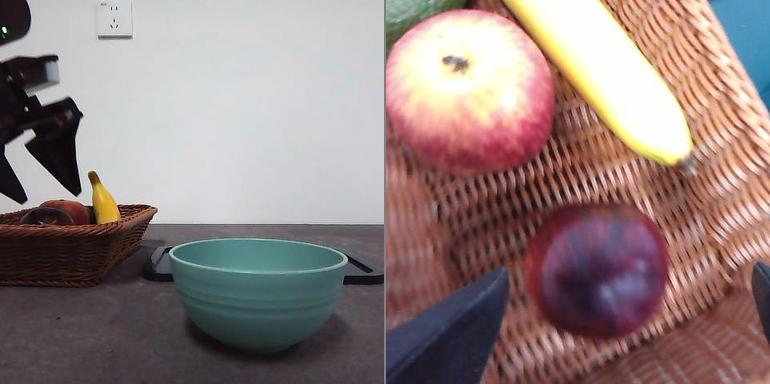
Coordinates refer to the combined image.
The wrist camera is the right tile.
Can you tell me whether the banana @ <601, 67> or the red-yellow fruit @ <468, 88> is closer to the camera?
the red-yellow fruit
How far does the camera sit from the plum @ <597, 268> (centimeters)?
about 14.3cm
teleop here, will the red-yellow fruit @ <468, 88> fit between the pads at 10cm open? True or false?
true
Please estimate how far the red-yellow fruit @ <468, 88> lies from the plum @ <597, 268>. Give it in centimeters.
about 8.5cm
